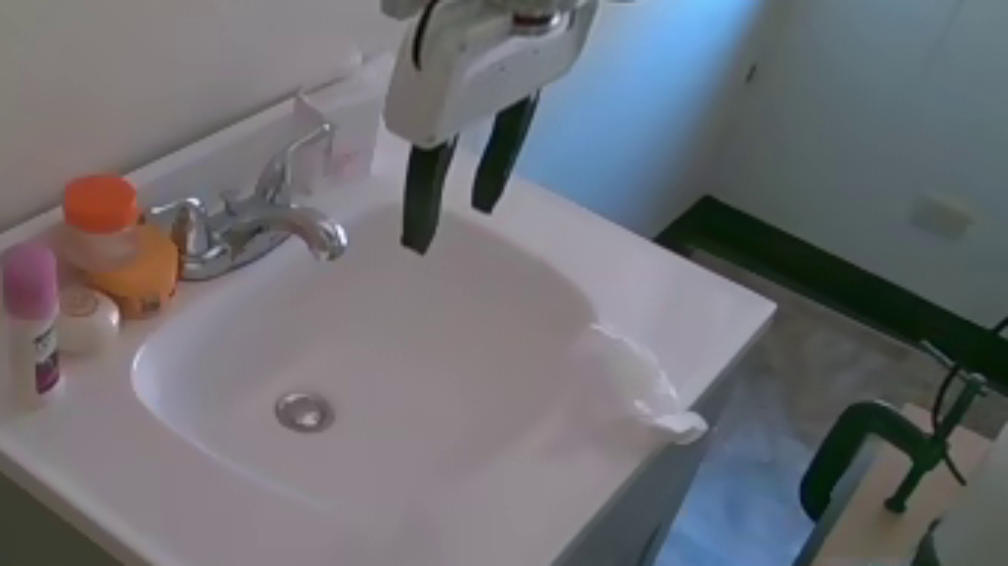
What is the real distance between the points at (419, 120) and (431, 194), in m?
0.081
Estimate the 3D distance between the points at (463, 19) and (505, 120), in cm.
15.6
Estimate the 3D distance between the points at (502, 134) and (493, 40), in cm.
12.9
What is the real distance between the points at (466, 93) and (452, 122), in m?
0.019
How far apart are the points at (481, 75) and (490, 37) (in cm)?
2.5
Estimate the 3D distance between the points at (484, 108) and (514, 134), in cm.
8.6
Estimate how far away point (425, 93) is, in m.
0.681
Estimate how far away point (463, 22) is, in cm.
66.6
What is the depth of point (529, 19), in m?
0.709
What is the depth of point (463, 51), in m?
0.674
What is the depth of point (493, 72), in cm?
72.2
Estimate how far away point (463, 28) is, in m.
0.665
